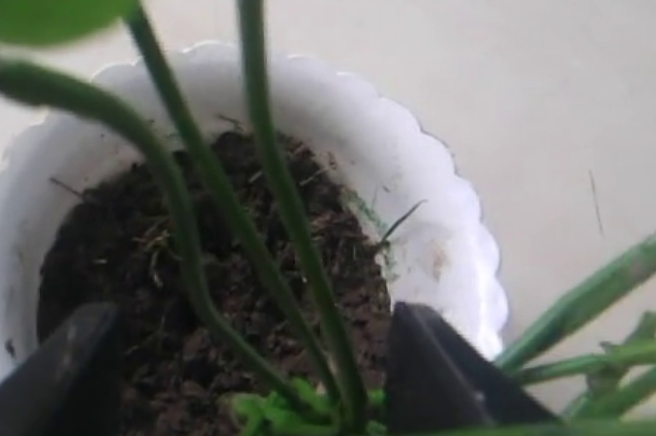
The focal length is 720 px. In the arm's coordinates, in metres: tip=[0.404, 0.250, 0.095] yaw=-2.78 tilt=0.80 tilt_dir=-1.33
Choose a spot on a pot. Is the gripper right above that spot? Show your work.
Pot: at (370, 142)
Spot straight below the gripper: (218, 403)
Gap right in the image: about 0.037 m
Gap up in the image: about 0.067 m
Image right, in the arm's axes = (cos(yaw), sin(yaw)) = (cos(-2.78), sin(-2.78)) = (-0.935, -0.354)
Image up, in the arm's axes = (-sin(yaw), cos(yaw)) = (0.354, -0.935)
Move = gap right * image right + gap up * image up = 0.037 * (-0.935, -0.354) + 0.067 * (0.354, -0.935) = (-0.011, -0.076) m
Target = tip + move = (0.404, 0.250) + (-0.011, -0.076) = (0.393, 0.174) m
Length of the move = sqrt((-0.011)^2 + (-0.076)^2) = 0.077 m
Lined up (within 0.02 m)? 0.077 >= 0.02, so no
